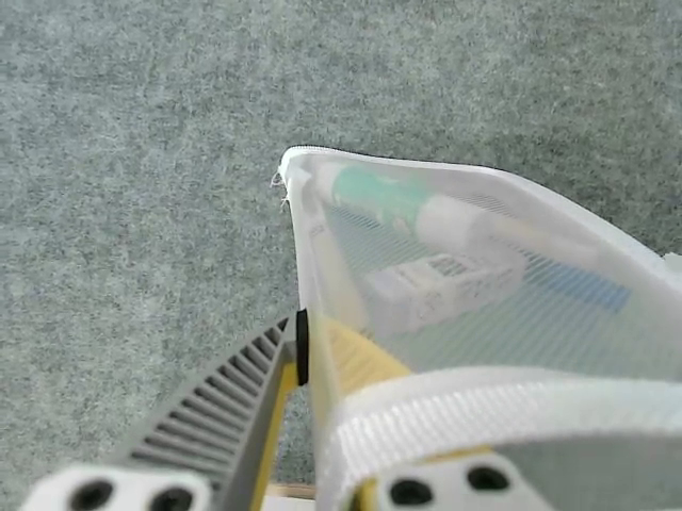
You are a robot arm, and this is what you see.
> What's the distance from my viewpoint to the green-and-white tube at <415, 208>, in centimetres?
23.0cm or so.
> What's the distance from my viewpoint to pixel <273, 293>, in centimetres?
26.4cm or so.
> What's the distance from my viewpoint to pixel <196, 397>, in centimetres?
9.4cm or so.
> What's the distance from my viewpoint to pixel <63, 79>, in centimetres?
25.4cm or so.
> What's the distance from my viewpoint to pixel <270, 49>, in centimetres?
26.2cm or so.
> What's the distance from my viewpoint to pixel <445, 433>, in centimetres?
8.1cm or so.
